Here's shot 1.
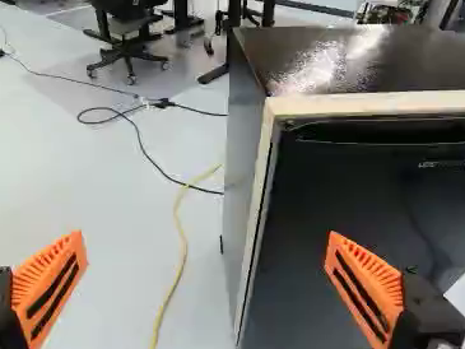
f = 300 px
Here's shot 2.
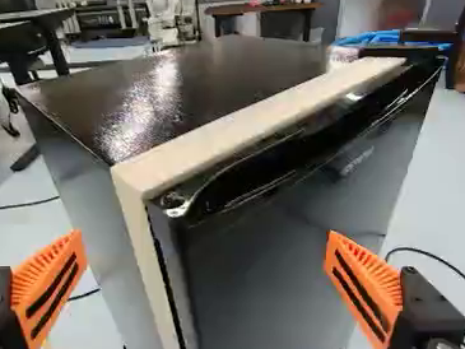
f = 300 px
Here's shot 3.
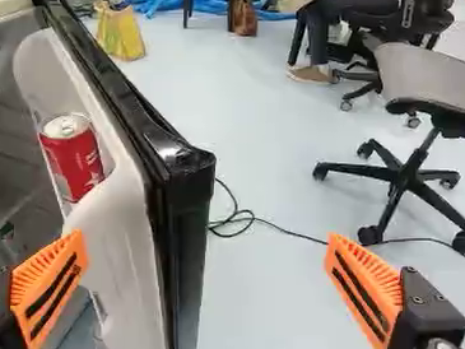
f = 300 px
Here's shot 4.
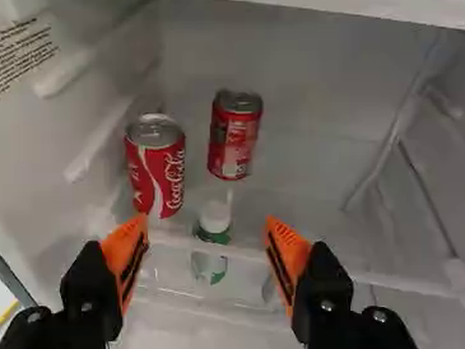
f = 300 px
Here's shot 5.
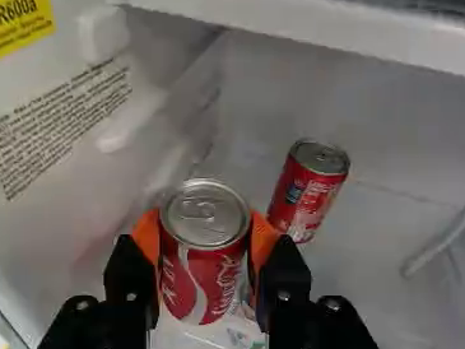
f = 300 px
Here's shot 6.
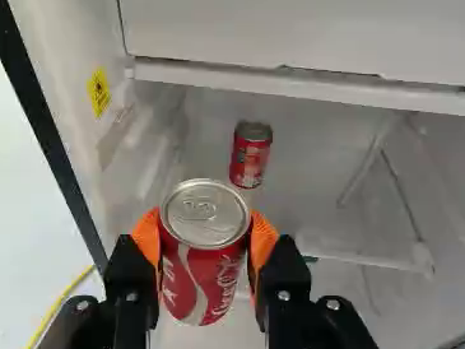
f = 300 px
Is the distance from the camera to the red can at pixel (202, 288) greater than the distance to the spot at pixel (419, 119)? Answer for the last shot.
No
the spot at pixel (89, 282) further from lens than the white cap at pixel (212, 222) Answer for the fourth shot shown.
No
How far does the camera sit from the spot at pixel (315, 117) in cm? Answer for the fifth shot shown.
Approximately 42 centimetres
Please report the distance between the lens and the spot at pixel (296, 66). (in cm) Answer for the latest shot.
Approximately 25 centimetres
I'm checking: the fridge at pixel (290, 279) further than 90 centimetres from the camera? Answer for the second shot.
No
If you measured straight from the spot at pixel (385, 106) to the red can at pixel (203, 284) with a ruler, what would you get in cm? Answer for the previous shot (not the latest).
Approximately 33 centimetres
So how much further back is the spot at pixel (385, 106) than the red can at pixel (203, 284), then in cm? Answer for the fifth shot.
Approximately 21 centimetres
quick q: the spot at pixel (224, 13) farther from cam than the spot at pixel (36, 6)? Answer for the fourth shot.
Yes
